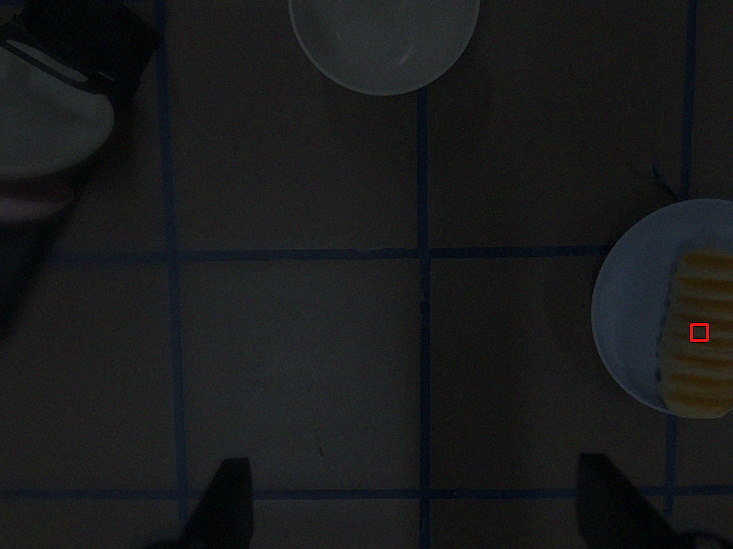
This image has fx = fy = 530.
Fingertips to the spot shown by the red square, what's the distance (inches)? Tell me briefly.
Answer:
The fingertips are 16.2 inches from the spot shown by the red square.
